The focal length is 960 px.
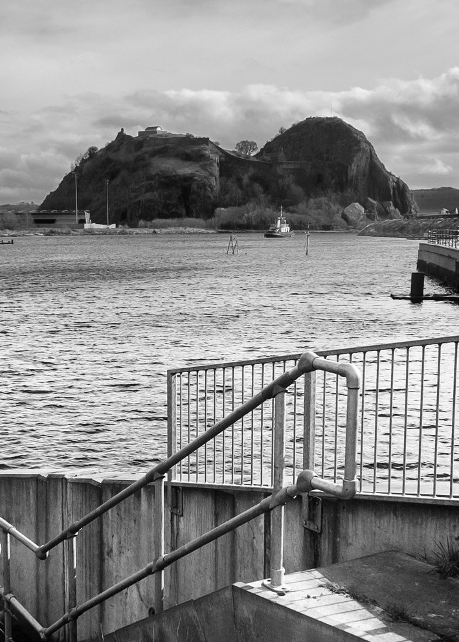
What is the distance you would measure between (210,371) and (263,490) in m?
25.9

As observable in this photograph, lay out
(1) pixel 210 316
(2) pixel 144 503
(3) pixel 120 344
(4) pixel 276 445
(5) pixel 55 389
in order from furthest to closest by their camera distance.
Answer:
(1) pixel 210 316, (3) pixel 120 344, (5) pixel 55 389, (2) pixel 144 503, (4) pixel 276 445

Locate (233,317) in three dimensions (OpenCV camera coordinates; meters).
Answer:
(0.21, -0.18, 50.81)

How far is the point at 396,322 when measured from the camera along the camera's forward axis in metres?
45.0

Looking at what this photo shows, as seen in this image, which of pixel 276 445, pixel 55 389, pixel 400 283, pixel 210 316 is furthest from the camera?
pixel 400 283

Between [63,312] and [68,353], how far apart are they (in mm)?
19111

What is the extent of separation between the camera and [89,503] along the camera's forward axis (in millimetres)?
9901

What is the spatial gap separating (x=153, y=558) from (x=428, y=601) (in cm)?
398

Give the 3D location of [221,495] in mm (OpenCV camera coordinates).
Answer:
(-74, 1519, 8287)

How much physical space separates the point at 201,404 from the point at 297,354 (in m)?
16.8

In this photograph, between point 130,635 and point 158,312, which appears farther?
point 158,312

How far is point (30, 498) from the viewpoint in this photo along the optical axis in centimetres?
1084

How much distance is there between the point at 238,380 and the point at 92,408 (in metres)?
4.04

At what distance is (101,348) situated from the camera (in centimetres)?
3936

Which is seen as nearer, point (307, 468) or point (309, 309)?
point (307, 468)

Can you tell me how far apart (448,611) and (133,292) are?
226 feet

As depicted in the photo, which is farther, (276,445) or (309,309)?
(309,309)

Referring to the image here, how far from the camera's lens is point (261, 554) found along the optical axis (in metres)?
7.70

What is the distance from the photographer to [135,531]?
922 cm

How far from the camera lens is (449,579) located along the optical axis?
5.87m

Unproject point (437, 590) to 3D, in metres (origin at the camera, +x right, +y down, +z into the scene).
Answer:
(1.24, 1.61, 5.65)

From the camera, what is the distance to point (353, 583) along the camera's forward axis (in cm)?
570

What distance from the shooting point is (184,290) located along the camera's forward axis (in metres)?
75.0
